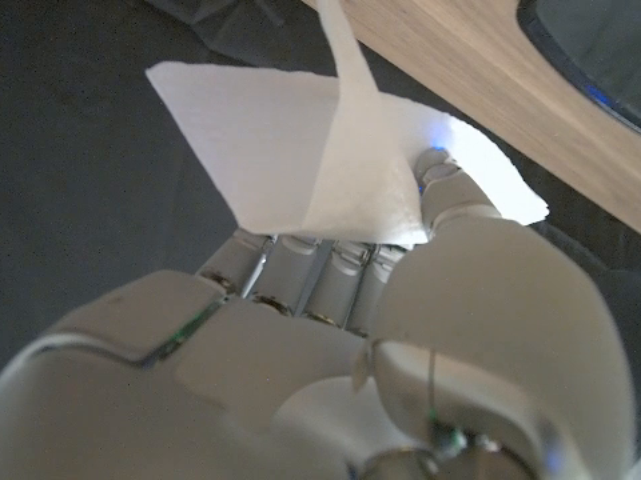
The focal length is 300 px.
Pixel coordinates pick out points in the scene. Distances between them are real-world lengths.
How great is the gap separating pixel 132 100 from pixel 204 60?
0.116 meters

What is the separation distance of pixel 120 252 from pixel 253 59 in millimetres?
354

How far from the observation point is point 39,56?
16.68 inches

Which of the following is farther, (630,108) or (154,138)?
(154,138)

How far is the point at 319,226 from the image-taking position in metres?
0.109

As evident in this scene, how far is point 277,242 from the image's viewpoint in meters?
0.109

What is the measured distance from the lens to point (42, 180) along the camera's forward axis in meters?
0.474

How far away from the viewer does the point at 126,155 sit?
1.520ft

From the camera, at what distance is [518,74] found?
0.265m

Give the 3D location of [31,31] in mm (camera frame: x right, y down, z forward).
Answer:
(-369, -247, 415)

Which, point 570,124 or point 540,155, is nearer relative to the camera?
point 570,124

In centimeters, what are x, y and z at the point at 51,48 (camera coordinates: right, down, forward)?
(-35.1, -23.1, 42.1)

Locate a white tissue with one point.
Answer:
[341,168]

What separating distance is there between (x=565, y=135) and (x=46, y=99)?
2.203 ft

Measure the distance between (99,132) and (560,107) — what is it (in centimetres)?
57.8

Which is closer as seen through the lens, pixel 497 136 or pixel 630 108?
pixel 630 108

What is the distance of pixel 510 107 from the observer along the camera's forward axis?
34.2 cm

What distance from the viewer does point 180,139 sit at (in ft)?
1.495
